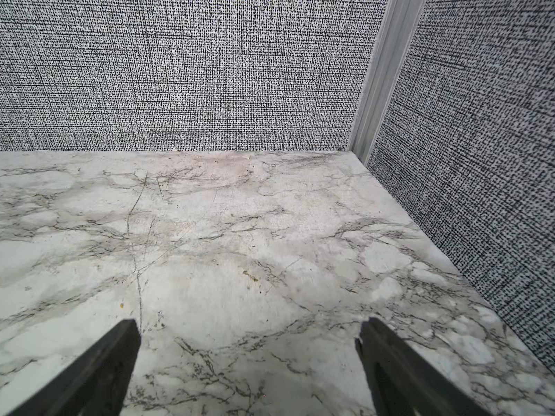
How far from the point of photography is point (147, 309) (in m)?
0.199

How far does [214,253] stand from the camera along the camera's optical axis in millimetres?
254

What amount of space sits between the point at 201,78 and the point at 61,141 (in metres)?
0.288

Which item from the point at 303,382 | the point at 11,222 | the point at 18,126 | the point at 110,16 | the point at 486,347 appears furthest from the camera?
the point at 18,126

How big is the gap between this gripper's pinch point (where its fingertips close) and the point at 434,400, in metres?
0.059

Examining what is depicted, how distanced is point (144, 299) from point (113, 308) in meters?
0.026

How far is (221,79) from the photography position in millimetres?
380

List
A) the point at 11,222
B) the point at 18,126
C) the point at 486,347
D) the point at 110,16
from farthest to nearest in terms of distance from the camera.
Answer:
the point at 18,126
the point at 110,16
the point at 11,222
the point at 486,347

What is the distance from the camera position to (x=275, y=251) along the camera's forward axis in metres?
0.268

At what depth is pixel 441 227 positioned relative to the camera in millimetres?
350

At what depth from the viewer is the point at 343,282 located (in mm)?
248

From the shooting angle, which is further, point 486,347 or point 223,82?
point 223,82

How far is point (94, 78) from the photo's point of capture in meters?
0.351

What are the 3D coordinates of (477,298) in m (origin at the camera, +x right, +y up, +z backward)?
(0.193, -0.082, -0.256)

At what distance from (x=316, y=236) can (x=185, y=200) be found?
185 mm

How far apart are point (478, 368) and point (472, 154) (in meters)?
0.224

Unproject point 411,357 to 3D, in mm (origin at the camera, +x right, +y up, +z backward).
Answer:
(40, -42, -78)

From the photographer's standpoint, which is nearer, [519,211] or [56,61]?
[519,211]

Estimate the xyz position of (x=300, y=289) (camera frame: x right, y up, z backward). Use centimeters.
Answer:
(2.1, -7.4, -23.5)

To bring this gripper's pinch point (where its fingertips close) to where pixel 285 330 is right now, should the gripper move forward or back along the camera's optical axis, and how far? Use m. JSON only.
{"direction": "forward", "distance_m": 0.107}

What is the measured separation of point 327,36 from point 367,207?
0.844 ft

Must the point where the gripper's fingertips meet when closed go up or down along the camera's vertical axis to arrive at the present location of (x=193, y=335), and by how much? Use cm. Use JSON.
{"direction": "down", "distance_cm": 5.1}

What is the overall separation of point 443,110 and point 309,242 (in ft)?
0.858

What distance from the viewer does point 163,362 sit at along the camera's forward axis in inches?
6.75

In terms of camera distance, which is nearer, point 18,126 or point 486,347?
point 486,347

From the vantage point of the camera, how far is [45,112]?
1.183 ft

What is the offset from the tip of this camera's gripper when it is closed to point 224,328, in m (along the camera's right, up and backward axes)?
(-0.034, -0.047, -0.101)
